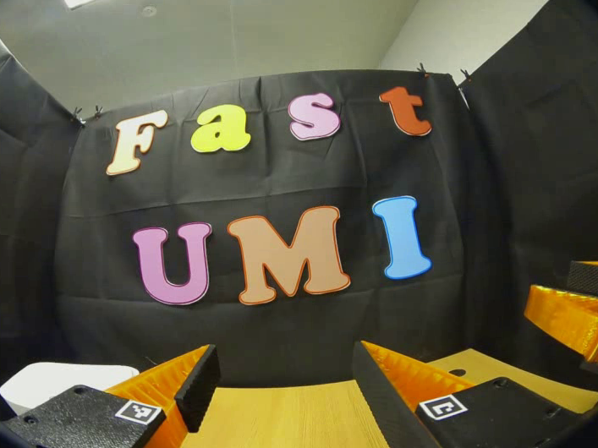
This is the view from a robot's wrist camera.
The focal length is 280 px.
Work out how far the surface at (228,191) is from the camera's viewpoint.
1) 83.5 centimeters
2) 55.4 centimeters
1
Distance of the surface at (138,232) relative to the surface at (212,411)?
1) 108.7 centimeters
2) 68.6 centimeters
2
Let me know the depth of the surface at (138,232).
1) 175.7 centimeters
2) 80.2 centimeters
2
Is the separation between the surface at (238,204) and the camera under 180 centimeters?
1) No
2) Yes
2
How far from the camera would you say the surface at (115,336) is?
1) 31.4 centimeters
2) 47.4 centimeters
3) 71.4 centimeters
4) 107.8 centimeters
3
